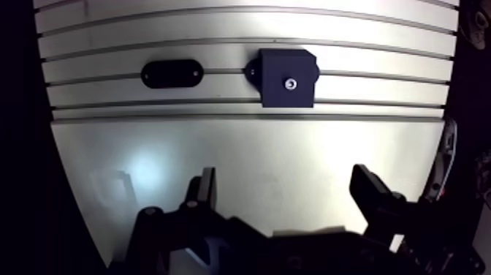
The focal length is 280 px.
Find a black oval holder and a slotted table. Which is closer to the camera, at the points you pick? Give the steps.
Black oval holder: pixel (171, 72), depth ≈ 42.8 cm
Slotted table: pixel (241, 168), depth ≈ 51.3 cm
Comparison: 42.8 < 51.3
Closer: black oval holder
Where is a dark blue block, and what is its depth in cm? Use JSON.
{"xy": [286, 76], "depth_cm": 37.1}
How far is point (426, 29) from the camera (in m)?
0.386
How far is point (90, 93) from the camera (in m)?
0.462
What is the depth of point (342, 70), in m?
0.431
